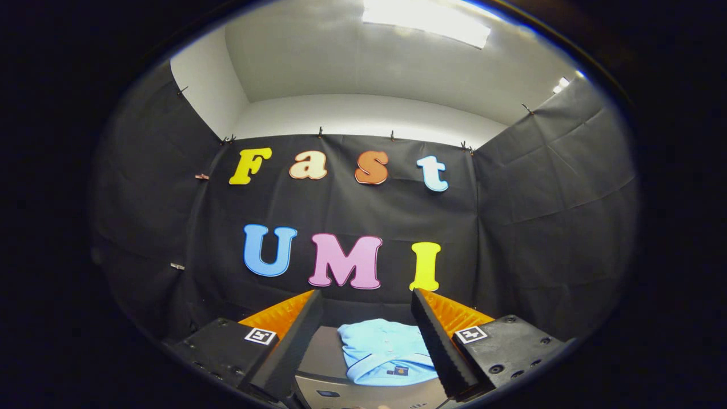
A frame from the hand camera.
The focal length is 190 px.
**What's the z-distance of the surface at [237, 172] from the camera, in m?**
1.091 meters.

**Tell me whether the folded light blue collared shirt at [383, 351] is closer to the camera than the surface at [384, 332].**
Yes.

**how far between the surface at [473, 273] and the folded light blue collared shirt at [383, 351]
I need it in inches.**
31.4 inches.

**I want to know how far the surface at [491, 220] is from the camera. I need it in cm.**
87.7 centimeters.

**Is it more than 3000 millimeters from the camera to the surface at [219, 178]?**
No.

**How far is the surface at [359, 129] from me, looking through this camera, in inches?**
76.8 inches.

